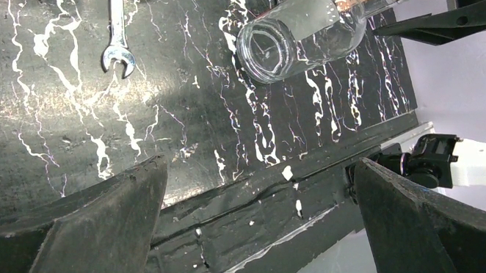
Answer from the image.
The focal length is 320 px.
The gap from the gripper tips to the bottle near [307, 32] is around 25cm.
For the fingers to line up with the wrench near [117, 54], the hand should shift 15cm left.
